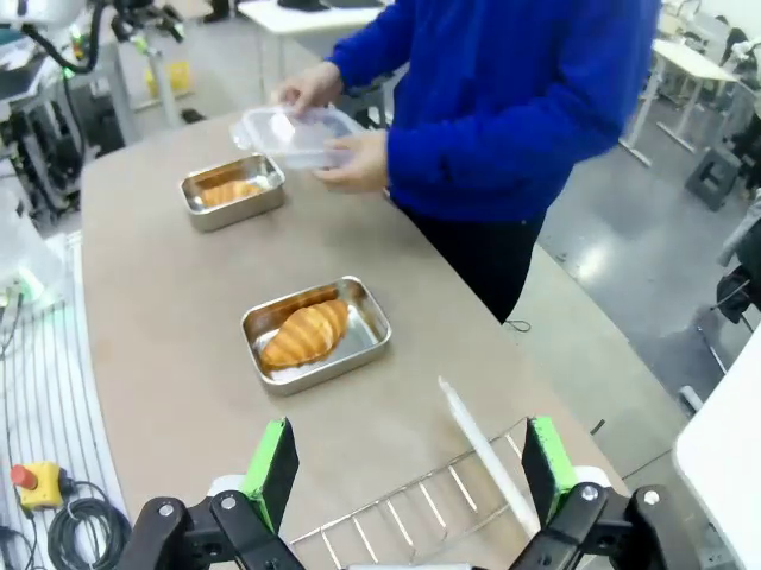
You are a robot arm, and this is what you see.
Q1. Grasp planning: width of the croissant @ (310, 333) in inches? Tell me briefly.
A1. I'd say 2.9 inches.

Q2. What is the depth value of the croissant @ (310, 333) in inches? Tell me briefly.
A2. About 22.6 inches.

Q3. Tell me how long the croissant @ (310, 333) is, end to end. Report lengths in inches. Tell me briefly.
A3. It comes to about 4.8 inches.

